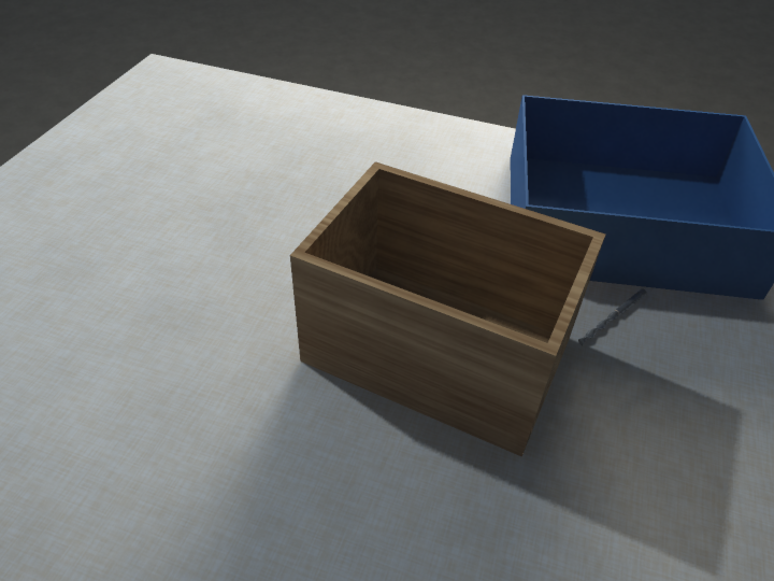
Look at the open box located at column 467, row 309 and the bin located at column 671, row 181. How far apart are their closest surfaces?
45 millimetres

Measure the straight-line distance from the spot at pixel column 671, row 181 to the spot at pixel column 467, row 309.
260 millimetres

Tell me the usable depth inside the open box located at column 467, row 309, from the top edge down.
89 millimetres

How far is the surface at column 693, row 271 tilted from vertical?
0 deg

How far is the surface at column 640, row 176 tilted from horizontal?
0 deg

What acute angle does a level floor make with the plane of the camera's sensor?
45 deg

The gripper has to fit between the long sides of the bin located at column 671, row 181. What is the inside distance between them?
153 millimetres

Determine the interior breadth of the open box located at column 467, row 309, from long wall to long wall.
93 millimetres

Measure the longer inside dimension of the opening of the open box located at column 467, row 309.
142 millimetres

